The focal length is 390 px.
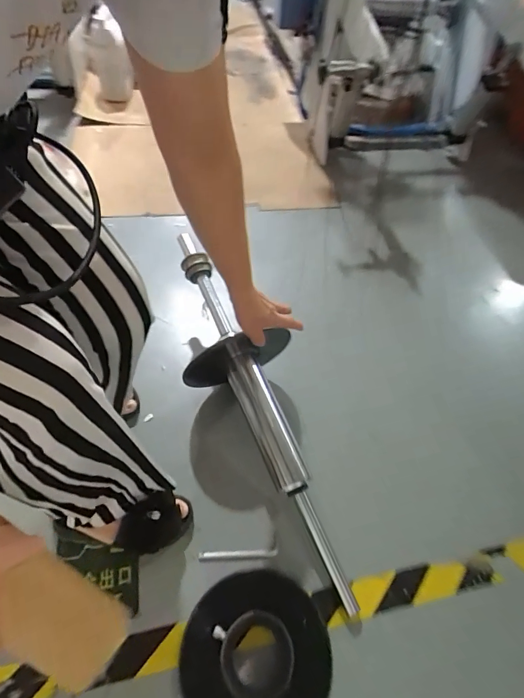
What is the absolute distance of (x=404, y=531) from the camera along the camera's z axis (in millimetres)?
837

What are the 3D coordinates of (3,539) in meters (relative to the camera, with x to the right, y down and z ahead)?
(-0.277, 0.204, 0.417)

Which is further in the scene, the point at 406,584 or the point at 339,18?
the point at 339,18

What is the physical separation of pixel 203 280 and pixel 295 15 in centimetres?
118.6

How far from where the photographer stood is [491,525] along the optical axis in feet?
2.325

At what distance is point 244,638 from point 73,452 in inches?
17.55

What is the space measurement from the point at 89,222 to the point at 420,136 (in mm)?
1622

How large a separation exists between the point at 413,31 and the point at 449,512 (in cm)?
173.9

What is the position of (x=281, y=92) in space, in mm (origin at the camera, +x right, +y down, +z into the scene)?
(97, -1313, 1987)

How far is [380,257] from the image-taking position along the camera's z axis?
1.299m

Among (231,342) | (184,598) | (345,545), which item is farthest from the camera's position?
(345,545)

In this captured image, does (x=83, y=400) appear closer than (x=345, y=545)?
Yes

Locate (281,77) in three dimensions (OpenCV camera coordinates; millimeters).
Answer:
(101, -1409, 2013)

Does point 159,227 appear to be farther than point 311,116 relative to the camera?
No

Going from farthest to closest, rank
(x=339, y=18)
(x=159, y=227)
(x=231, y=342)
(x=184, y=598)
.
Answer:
(x=339, y=18)
(x=159, y=227)
(x=231, y=342)
(x=184, y=598)

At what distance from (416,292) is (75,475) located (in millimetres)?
969

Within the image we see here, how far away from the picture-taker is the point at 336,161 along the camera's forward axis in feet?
4.871

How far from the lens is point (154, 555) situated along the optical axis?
0.718 m

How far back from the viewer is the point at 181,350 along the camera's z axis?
3.222 ft

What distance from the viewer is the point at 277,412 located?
0.777 metres

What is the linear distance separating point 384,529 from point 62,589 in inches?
27.13

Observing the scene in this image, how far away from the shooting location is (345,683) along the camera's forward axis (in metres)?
0.641

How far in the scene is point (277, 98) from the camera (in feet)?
6.491
